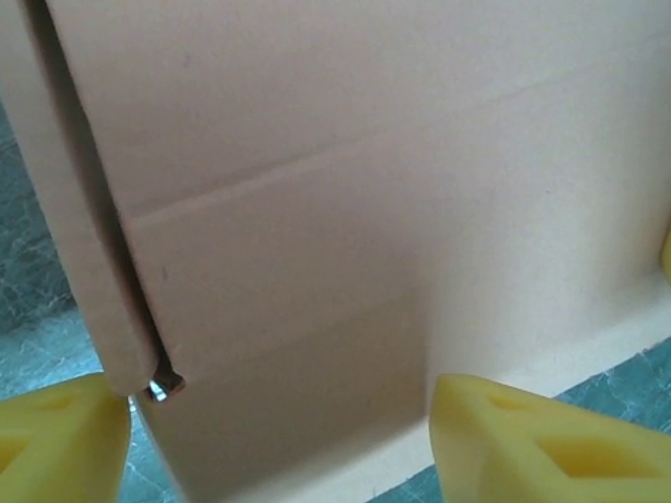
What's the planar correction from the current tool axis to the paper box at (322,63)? It's 0.6cm right and 5.5cm up.
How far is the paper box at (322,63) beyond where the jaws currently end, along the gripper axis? Around 0.7cm forward.
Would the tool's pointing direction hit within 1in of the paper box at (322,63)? No.
